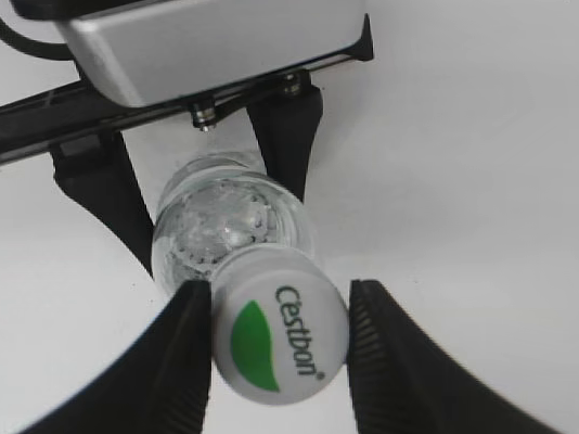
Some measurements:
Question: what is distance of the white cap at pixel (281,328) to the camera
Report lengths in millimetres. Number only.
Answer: 110

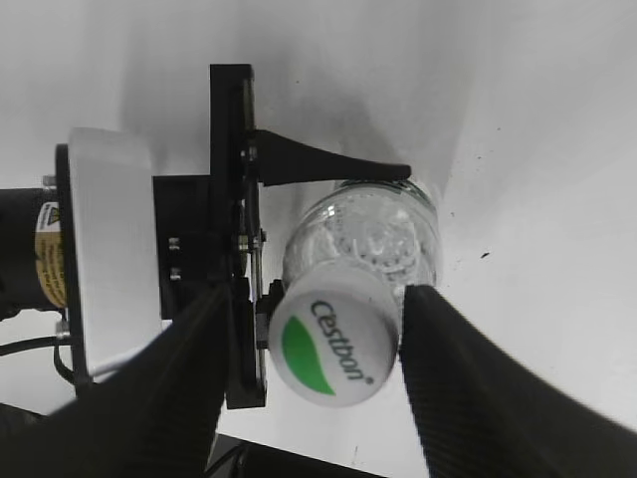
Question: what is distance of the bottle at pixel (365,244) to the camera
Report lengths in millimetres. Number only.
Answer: 163

